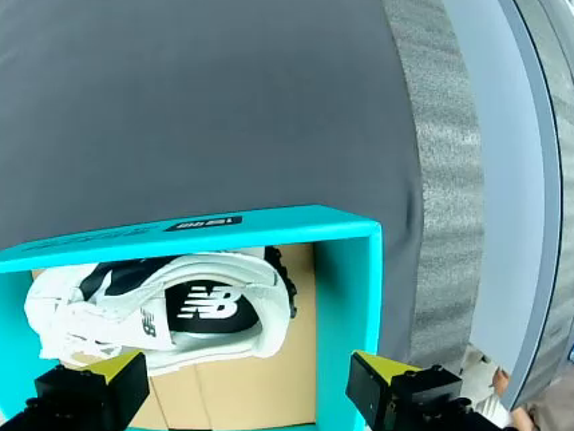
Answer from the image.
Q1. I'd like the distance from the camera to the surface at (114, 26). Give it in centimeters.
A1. 23.8 centimeters

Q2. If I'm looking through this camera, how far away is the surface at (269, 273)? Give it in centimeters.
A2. 20.2 centimeters

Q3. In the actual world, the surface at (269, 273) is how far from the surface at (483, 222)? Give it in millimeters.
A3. 327 millimeters

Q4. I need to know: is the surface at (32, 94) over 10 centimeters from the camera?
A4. yes

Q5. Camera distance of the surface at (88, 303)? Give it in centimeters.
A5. 17.8 centimeters

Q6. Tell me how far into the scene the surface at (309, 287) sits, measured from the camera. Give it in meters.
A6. 0.293 meters

